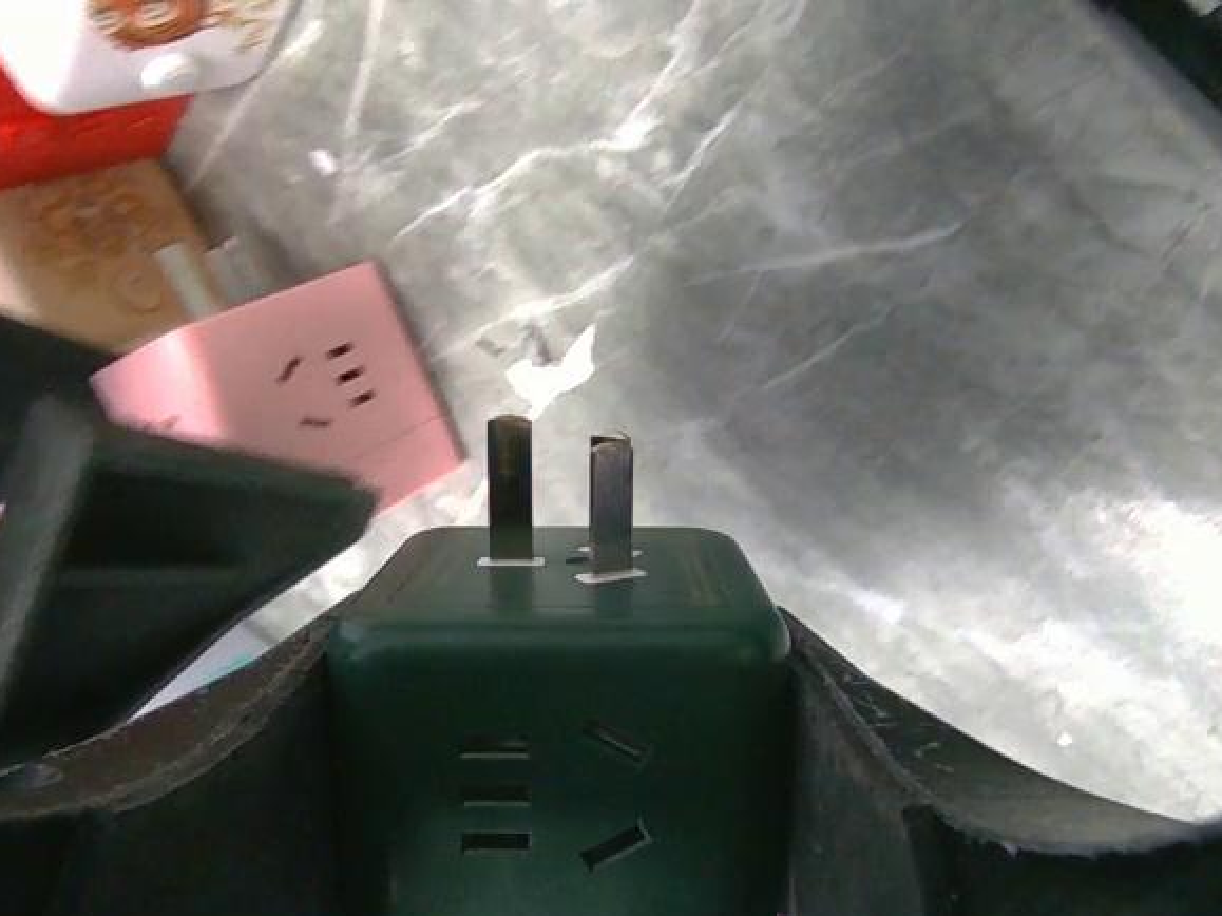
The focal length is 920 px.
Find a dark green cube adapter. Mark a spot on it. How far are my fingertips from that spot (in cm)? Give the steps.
Where the fingertips would meet: at (576, 619), depth ≈ 14.9 cm
Dark green cube adapter: at (562, 674), depth ≈ 10.5 cm
Ahead = object depth − fingertip depth = 10.5 − 14.9 = -4.4 cm
Right of the fingertips ≈ 0.0 cm
Down from the fingertips ≈ 0.1 cm
Straight-line distance = √(ahead² + right² + down²) = √((-4.4)² + 0.0² + 0.1²) = 4.4 cm
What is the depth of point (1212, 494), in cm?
13.5
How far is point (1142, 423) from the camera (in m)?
0.14
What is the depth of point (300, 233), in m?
0.25
